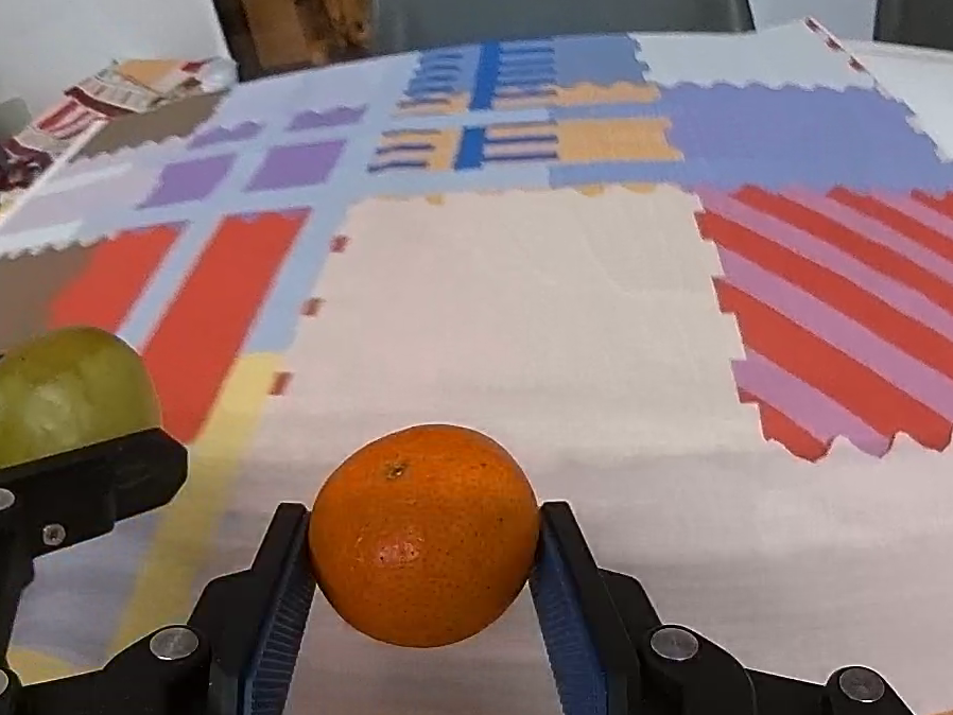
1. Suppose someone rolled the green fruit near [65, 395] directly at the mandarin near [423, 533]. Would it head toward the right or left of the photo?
right
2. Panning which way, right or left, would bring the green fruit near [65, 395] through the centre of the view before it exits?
left
